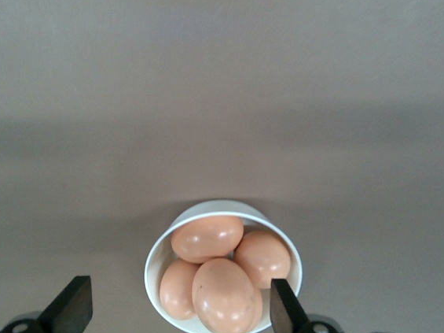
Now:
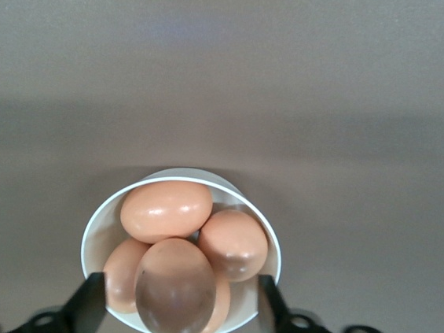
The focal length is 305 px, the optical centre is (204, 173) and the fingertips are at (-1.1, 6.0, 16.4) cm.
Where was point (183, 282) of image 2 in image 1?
[232, 293]
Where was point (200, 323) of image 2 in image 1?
[248, 322]
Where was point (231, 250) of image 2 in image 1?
[262, 265]
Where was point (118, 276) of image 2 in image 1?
[174, 291]
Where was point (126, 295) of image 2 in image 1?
[182, 305]
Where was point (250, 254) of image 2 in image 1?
[277, 267]
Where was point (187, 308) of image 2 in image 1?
[237, 312]
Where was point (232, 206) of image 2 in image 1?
[258, 228]
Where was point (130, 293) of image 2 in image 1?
[186, 303]
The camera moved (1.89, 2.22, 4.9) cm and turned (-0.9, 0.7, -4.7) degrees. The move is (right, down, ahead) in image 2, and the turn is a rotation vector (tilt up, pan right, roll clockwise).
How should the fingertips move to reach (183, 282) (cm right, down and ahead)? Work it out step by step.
Same point in image 1: (232, 293)
Lens distortion: small
Without the rotation = (232, 293) rotated by (0.9, -0.7, 4.7) degrees = (218, 289)
Parallax in x = 218 - 183 = 35 px
Pixels from centre = 218 - 204 = 14 px
Depth = (focal length · move right - pixels from centre · move ahead) / parallax = (305 · 1.89 - 14 · 4.9) / 35 = (576.45 - 68.6) / 35 = 507.85 / 35 = 14.5 cm
Right of the camera = (x - centre x) · depth / focal length = (183 - 204) · 14.5 / 305 = -1.0 cm
Down from the camera = (y - centre y) · depth / focal length = (282 - 173) · 14.5 / 305 = 5.2 cm
From the fingertips = (right, down, depth) - fingertips = (-1.0, 5.2, 14.5) - (-1.1, 6.0, 16.4) = (0.1, -0.8, -1.9) cm
If I closed now, would that point be between the fingertips? yes
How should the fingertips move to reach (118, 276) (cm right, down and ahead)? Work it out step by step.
Same point in image 1: (174, 291)
Lens distortion: small
Without the rotation = (174, 291) rotated by (0.9, -0.7, 4.7) degrees = (161, 283)
Parallax in x = 161 - 118 = 43 px
Pixels from centre = 161 - 204 = -43 px
Depth = (focal length · move right - pixels from centre · move ahead) / parallax = (305 · 1.89 - (-43) · 4.9) / 43 = (576.45 - (-210.7)) / 43 = 787.15 / 43 = 18.3 cm
Right of the camera = (x - centre x) · depth / focal length = (118 - 204) · 18.3 / 305 = -5.2 cm
Down from the camera = (y - centre y) · depth / focal length = (276 - 173) · 18.3 / 305 = 6.2 cm
From the fingertips = (right, down, depth) - fingertips = (-5.2, 6.2, 18.3) - (-1.1, 6.0, 16.4) = (-4.1, 0.2, 1.9) cm
If I closed now, would that point be between the fingertips? no
